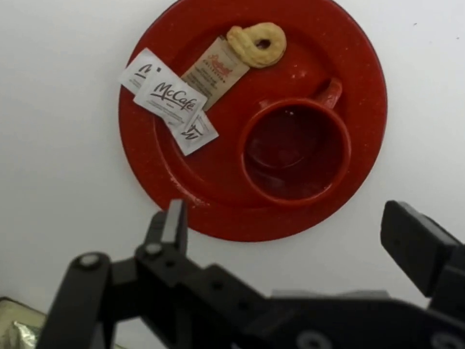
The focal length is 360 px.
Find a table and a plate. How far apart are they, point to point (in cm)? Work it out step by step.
Table: pixel (26, 145), depth ≈ 39.2 cm
Plate: pixel (138, 159), depth ≈ 37.8 cm
Difference in the image plane ≈ 12.8 cm
Depth difference = 39.2 − 37.8 = 1.4 cm
Total distance = √(difference in the image plane² + depth difference²) = √(12.8² + 1.4²) = 12.9 cm
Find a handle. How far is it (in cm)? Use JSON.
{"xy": [331, 92], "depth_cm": 29.8}
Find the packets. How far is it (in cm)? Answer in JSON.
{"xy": [171, 97], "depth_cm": 35.7}
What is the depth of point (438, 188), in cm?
38.1
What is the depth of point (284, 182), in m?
0.35
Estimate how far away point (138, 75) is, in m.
0.34
